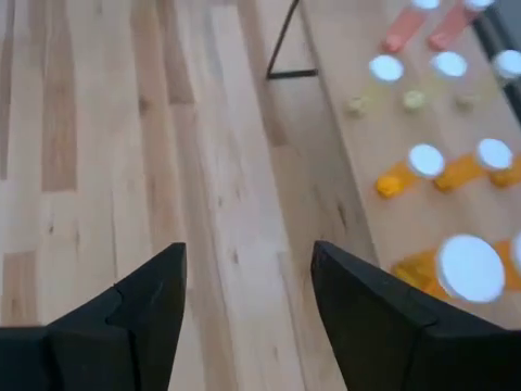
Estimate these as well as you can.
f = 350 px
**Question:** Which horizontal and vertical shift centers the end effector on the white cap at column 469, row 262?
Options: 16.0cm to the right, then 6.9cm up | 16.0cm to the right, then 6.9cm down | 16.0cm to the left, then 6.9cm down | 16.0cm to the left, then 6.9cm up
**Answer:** 16.0cm to the right, then 6.9cm down

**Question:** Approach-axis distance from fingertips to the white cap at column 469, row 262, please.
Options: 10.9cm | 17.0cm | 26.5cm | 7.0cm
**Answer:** 10.9cm

